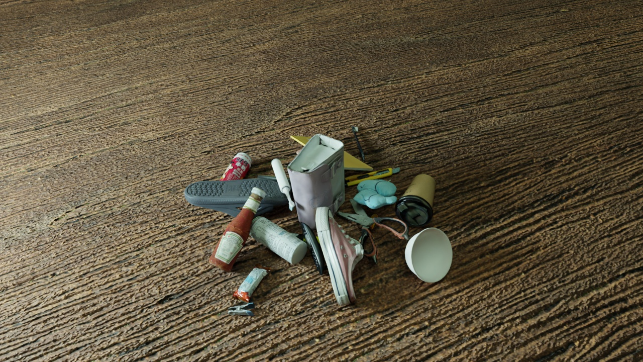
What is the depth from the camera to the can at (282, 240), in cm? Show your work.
Opposite edges: (252, 220), (305, 255)
True size across the view ~ 15.0 cm
Apparent size = sqrt((305 - 252)**2 + (255 - 220)**2) = 64 px
Focal length ~ 460 px
Depth = focal length * true size / apparent size = 460 * 15.0 / 64 = 107.8 cm
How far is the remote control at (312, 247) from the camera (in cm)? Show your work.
Opposite edges: (301, 222), (322, 274)
True size across the view ~ 13.0 cm
Apparent size = sqrt((322 - 301)**2 + (274 - 222)**2) = 56 px
Depth = focal length * true size / apparent size = 460 * 13.0 / 56 = 106.8 cm
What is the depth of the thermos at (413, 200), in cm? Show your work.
Opposite edges: (418, 174), (418, 226)
True size across the view ~ 12.9 cm
Apparent size = 226 - 174 = 52 px
Depth = focal length * true size / apparent size = 460 * 12.9 / 52 = 114.1 cm
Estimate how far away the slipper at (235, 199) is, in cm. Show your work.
Opposite edges: (186, 200), (285, 196)
True size across the view ~ 25.6 cm
Apparent size = sqrt((285 - 186)**2 + (200 - 196)**2) = 99 px
Depth = focal length * true size / apparent size = 460 * 25.6 / 99 = 118.9 cm
